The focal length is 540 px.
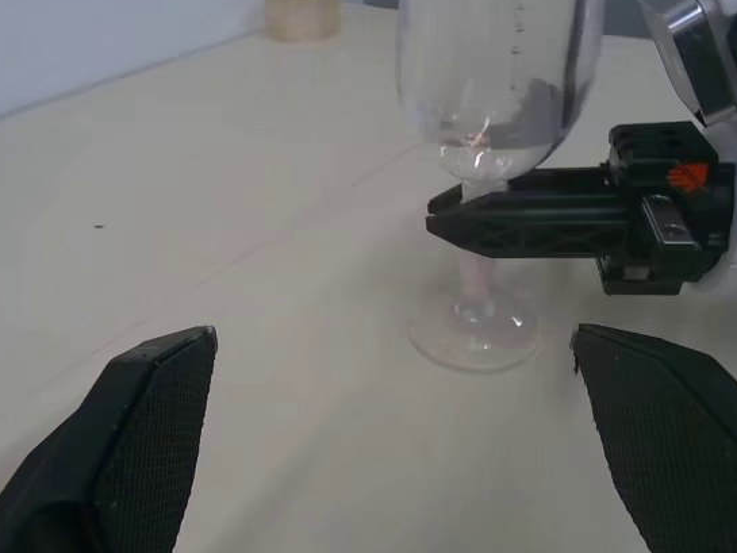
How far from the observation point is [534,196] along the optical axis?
19.2cm

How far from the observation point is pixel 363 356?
0.829 ft

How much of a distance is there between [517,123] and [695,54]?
0.053m

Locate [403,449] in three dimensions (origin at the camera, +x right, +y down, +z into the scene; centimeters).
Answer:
(1.4, 7.0, 21.3)

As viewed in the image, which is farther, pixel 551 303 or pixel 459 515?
pixel 551 303

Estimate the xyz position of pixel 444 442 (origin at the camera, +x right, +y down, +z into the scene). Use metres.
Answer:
(0.031, 0.068, 0.215)

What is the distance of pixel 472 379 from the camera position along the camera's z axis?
0.240 meters

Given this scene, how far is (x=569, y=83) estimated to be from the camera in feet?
0.552

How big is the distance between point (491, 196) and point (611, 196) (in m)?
0.040

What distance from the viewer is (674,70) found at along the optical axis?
170mm

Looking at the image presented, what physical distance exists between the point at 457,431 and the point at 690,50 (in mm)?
154

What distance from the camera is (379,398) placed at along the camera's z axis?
0.765 ft

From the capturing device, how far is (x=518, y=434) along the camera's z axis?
0.216 meters

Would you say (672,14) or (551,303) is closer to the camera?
(672,14)

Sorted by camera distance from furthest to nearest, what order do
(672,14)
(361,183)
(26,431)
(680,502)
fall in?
(361,183), (26,431), (672,14), (680,502)

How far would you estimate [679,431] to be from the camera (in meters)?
0.072

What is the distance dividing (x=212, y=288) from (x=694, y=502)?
261mm

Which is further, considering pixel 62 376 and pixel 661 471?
pixel 62 376

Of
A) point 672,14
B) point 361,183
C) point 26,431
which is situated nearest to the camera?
point 672,14

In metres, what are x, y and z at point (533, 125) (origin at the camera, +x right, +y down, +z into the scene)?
(0.053, -0.049, 0.175)

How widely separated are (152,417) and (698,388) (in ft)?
0.240

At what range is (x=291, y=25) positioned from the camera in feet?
2.225

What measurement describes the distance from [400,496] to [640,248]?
4.82 inches
